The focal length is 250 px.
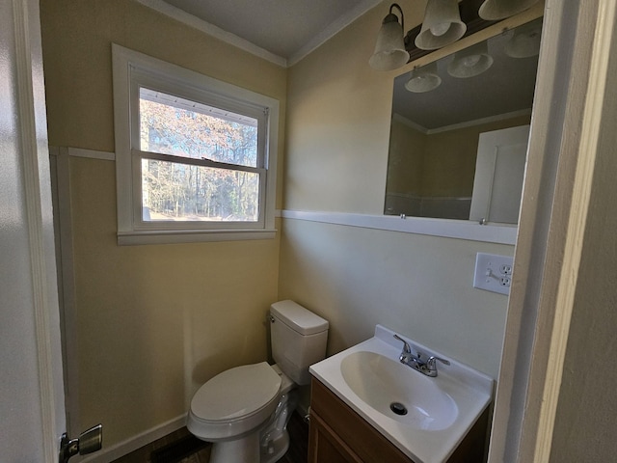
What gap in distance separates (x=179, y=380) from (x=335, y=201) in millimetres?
1448

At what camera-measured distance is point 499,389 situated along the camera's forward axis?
38 cm

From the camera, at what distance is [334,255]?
1450mm

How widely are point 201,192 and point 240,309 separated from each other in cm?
82

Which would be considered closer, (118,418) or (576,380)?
(576,380)

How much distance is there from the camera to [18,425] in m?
0.34

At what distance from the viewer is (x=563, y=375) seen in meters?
0.33

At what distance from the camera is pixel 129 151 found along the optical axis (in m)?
1.27

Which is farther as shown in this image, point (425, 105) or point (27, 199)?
point (425, 105)

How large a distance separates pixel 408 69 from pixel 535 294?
1.09m

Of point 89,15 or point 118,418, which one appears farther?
point 118,418

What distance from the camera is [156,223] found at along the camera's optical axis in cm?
141

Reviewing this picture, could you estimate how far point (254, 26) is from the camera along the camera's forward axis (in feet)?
4.65

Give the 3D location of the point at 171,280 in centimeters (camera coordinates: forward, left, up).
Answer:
(145, 80, -28)

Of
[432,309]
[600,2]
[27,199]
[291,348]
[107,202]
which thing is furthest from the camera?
[291,348]

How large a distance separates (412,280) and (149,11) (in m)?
1.83

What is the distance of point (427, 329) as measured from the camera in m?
1.05

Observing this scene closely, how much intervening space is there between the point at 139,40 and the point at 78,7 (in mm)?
225

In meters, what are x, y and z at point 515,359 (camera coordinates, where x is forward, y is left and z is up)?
(0.36, -0.30, -0.19)

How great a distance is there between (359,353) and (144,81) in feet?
5.68

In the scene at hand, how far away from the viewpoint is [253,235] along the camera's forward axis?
5.68 feet

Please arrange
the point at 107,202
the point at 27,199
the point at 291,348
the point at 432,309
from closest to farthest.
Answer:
the point at 27,199 → the point at 432,309 → the point at 107,202 → the point at 291,348

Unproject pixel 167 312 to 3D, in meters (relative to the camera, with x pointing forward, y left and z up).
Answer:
(1.45, 0.82, -0.47)
